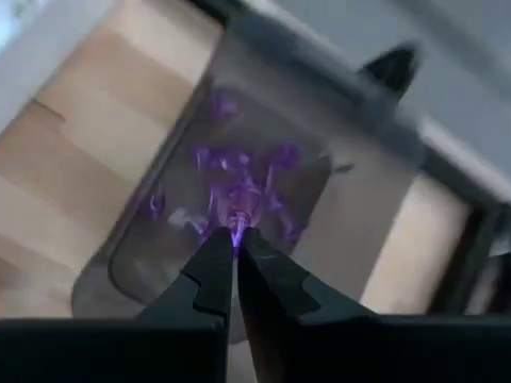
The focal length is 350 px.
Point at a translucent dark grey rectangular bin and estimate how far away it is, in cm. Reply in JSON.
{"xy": [289, 159], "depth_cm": 27.0}
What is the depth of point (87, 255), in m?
0.239
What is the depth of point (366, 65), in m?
0.306
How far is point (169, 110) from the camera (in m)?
0.260
